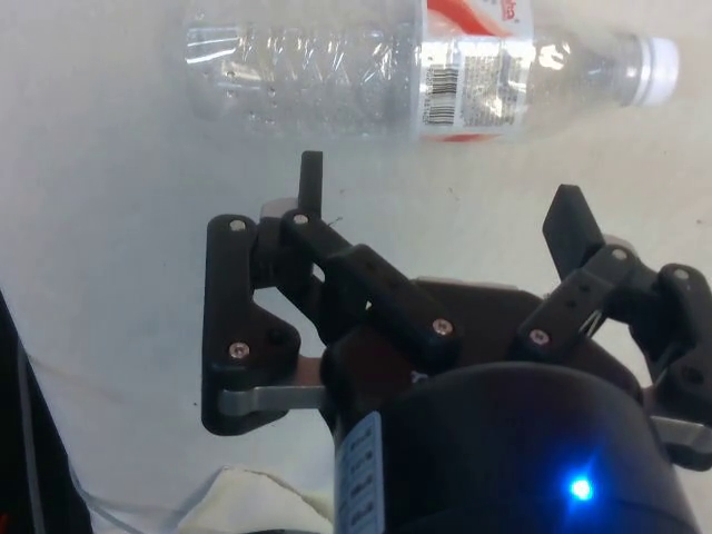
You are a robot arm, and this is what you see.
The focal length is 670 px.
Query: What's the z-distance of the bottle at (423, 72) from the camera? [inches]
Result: 11.7 inches.
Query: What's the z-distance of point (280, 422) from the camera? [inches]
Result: 21.8 inches.
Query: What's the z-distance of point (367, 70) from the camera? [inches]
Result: 11.8 inches.
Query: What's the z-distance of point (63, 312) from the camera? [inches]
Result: 19.0 inches.
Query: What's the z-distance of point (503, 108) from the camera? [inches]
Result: 12.0 inches.
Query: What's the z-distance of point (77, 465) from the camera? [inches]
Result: 23.8 inches.
